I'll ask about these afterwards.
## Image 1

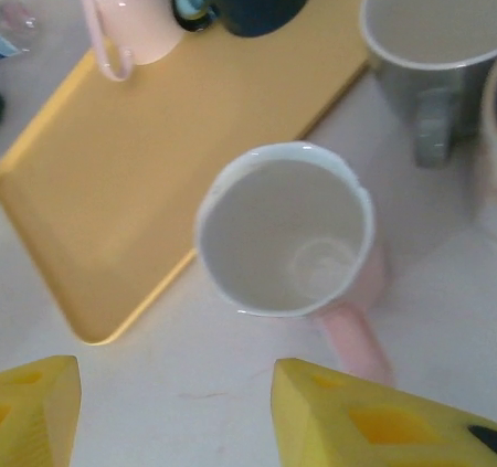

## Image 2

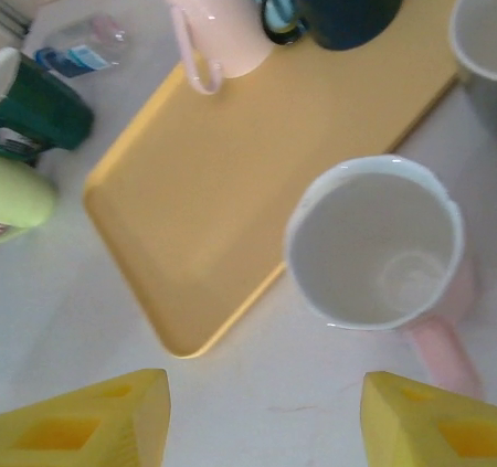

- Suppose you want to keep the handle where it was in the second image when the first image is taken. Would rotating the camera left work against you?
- no
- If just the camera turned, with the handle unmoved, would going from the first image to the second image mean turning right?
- no
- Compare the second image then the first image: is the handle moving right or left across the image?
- left
